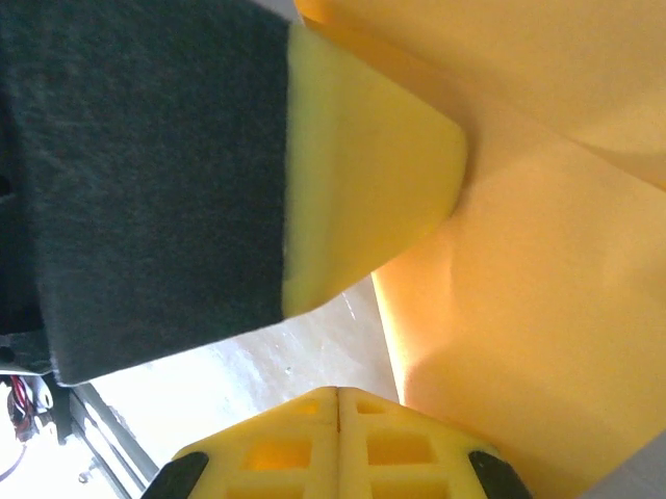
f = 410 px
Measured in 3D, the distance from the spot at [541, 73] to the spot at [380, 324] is 6cm.
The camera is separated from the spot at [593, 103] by 6cm.
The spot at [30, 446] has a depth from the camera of 34cm.
